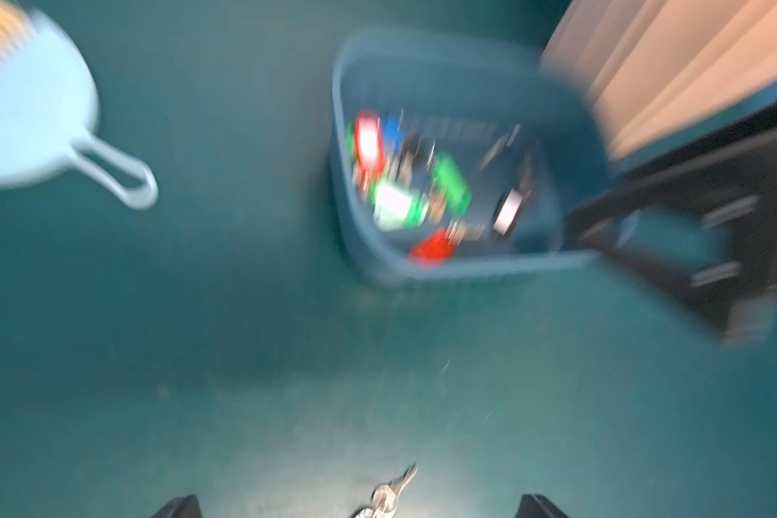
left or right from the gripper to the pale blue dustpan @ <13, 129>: Left
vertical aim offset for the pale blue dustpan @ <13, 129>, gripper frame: Up: 8.6 cm
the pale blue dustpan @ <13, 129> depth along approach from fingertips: 17.8 cm
